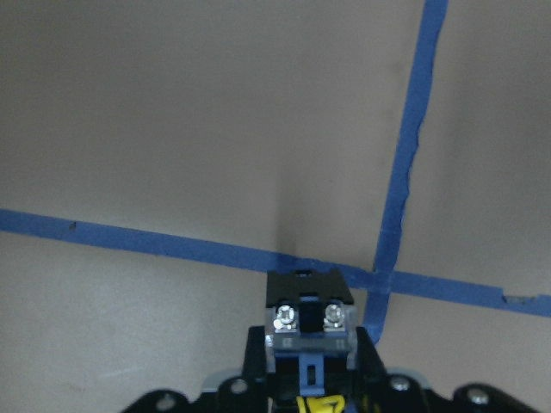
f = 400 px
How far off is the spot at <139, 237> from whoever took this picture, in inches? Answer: 6.9
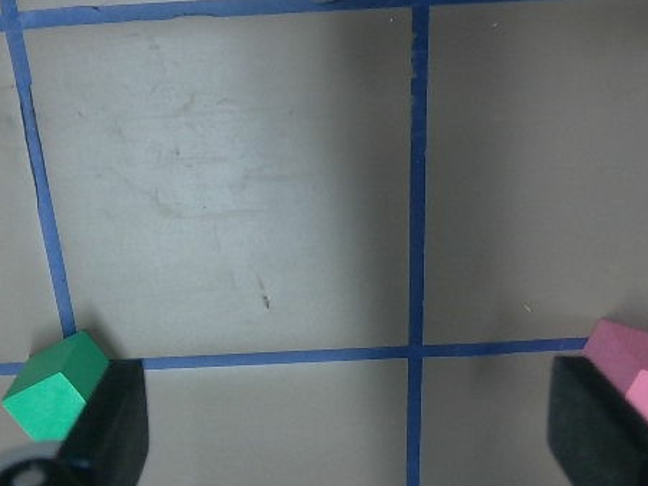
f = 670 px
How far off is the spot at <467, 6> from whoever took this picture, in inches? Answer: 15.0
